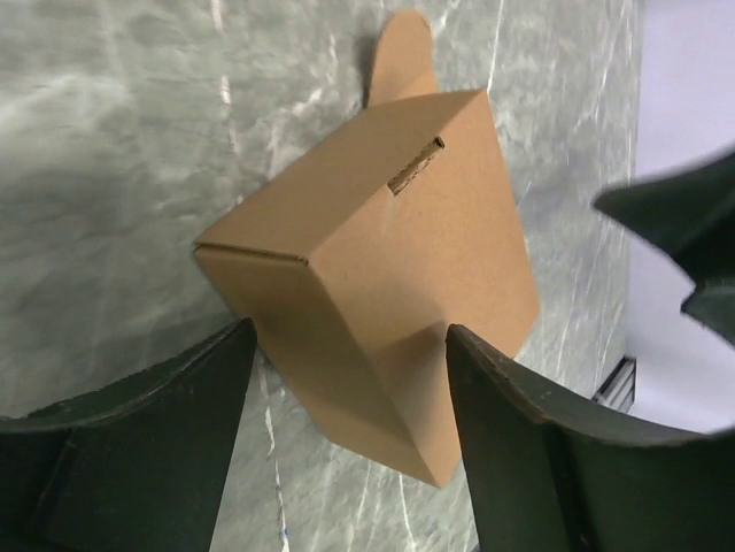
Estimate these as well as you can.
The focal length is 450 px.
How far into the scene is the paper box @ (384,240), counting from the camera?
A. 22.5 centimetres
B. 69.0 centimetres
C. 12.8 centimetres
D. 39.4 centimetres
C. 12.8 centimetres
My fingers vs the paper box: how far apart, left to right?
Right 1.1 centimetres.
